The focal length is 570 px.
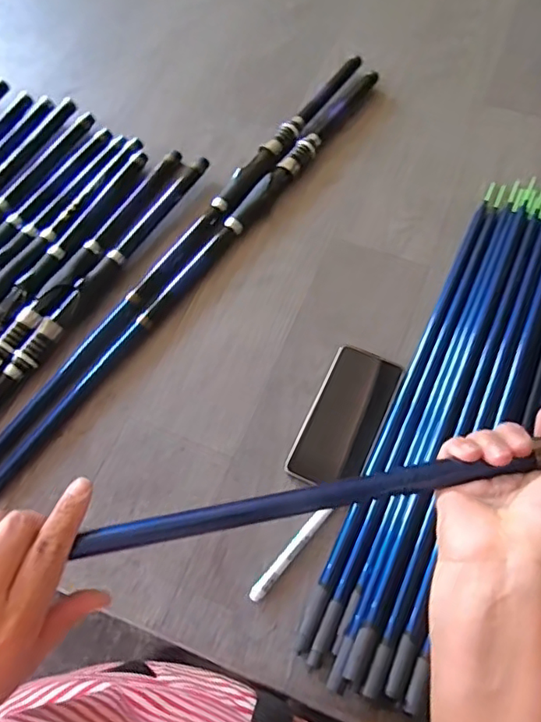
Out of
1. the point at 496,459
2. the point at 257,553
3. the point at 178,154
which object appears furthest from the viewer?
the point at 178,154

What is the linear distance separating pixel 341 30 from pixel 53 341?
2.173 ft

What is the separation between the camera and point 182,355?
646 mm

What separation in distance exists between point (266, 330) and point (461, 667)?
1.460 ft

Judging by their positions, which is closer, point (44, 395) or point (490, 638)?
point (490, 638)

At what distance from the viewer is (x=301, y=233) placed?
2.355ft

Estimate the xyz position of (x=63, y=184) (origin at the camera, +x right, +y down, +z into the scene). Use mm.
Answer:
(-268, -229, 741)

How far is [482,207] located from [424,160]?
0.351ft

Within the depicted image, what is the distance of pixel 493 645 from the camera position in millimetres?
256

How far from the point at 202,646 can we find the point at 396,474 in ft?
1.00

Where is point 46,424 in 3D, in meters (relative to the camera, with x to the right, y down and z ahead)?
(-0.239, 0.068, 0.609)

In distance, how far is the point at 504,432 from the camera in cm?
33.3

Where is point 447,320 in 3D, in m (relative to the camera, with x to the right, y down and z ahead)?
(0.201, -0.046, 0.648)

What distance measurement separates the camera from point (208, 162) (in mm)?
762

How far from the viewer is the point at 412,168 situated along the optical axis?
2.529 feet

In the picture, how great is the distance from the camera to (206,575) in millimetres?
541

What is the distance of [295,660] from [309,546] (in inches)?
3.86

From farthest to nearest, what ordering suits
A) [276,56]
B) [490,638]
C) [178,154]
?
[276,56] > [178,154] > [490,638]

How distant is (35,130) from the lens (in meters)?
0.79

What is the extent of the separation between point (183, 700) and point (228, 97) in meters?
0.77

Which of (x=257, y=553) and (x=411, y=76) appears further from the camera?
(x=411, y=76)

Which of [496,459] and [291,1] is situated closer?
[496,459]

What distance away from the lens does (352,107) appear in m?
0.81
